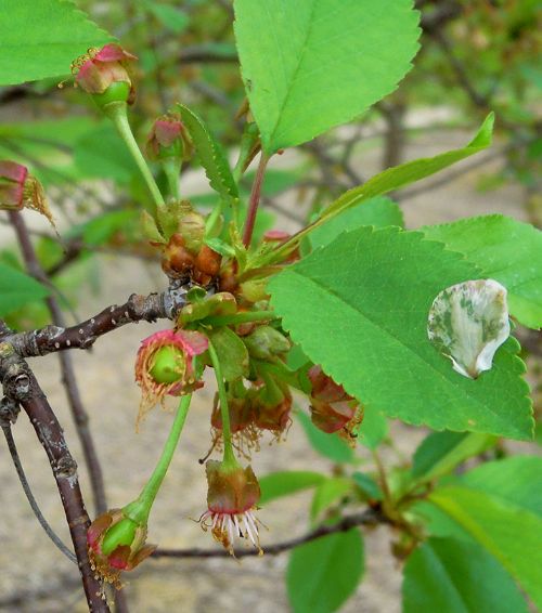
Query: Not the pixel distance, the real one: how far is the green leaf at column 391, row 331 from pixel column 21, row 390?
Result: around 5.6 cm
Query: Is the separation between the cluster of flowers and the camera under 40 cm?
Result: yep
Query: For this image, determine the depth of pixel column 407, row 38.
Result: around 23.0 cm
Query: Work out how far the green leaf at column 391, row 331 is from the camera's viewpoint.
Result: around 19.8 cm
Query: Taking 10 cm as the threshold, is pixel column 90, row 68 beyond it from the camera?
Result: yep
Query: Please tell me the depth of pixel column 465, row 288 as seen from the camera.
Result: around 19.9 cm
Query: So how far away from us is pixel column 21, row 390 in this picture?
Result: around 20.1 cm
